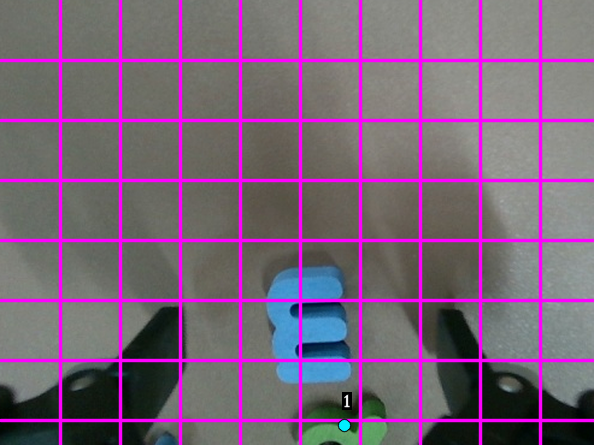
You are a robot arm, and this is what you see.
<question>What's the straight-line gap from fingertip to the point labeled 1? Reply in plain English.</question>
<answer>That's about 2.9 centimetres.</answer>
